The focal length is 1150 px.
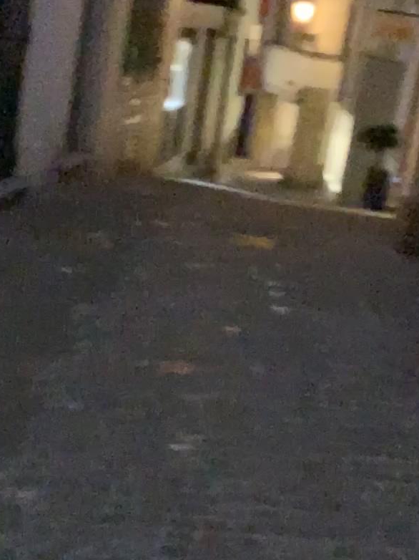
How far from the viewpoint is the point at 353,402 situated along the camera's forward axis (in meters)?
4.70

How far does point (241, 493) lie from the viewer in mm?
3590

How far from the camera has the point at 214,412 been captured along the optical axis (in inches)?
170

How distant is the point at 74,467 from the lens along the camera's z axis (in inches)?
140

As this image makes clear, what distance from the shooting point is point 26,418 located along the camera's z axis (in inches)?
154
